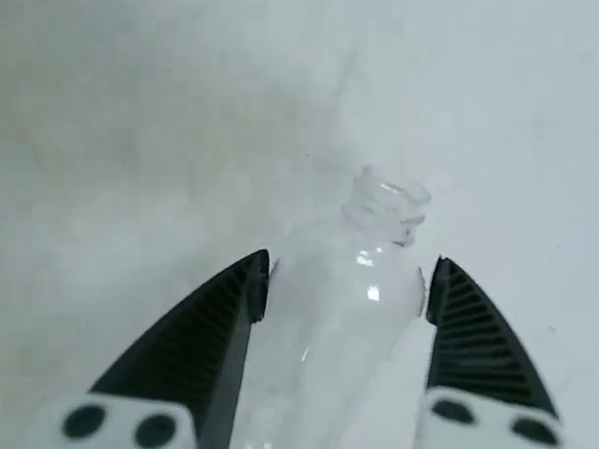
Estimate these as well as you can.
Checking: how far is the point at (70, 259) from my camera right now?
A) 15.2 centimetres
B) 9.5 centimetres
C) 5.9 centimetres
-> A) 15.2 centimetres
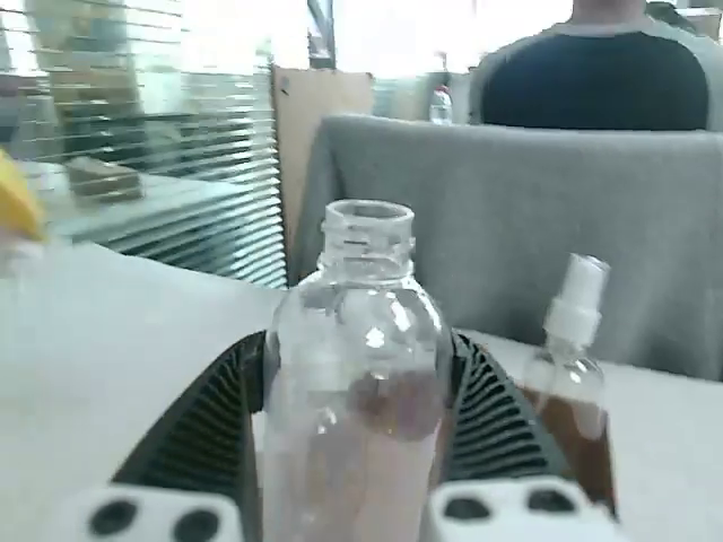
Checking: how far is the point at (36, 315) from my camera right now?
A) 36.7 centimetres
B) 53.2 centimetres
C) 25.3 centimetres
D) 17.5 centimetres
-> B) 53.2 centimetres
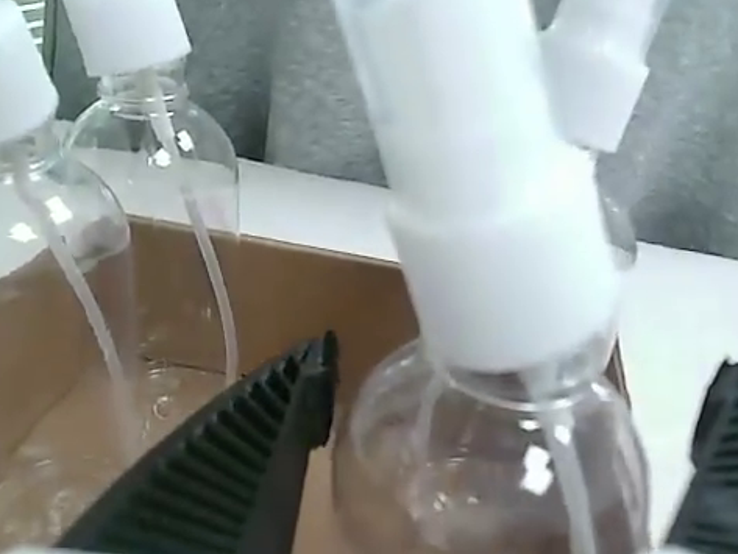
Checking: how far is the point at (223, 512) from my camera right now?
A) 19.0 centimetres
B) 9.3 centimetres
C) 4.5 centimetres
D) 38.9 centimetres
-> B) 9.3 centimetres
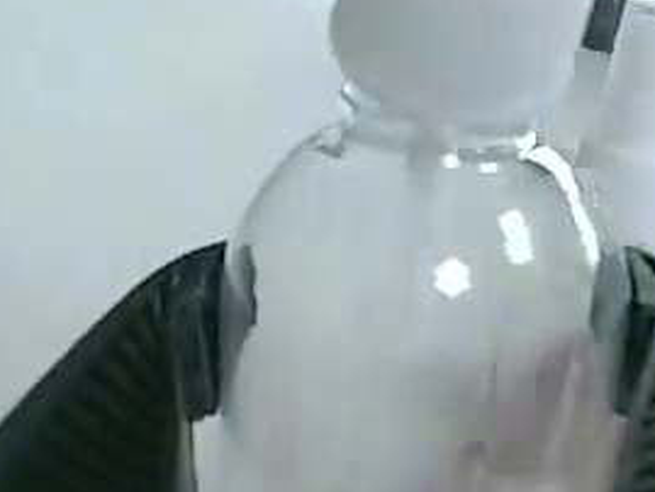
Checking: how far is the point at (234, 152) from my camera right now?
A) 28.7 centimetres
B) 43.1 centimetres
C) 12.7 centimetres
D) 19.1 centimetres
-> B) 43.1 centimetres
